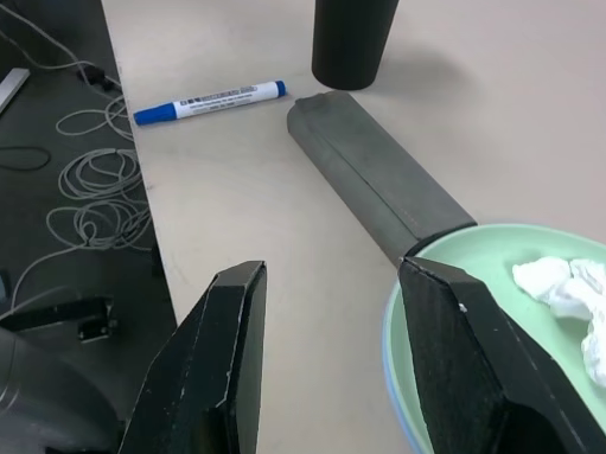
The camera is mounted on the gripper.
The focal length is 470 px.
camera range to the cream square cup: cream square cup not found
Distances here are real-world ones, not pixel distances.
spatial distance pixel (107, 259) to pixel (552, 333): 96.2cm
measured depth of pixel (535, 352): 6.7cm
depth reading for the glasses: not found
